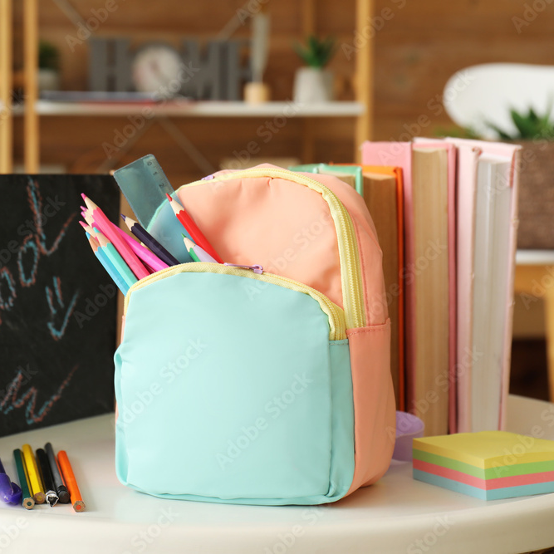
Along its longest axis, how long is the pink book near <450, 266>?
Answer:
20.4 centimetres.
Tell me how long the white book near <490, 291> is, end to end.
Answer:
19.5 centimetres.
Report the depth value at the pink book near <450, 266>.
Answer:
88.4 centimetres.
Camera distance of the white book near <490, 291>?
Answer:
89.0 centimetres.
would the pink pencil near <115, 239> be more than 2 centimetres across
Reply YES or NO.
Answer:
NO.
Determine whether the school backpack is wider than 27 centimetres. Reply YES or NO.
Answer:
NO.
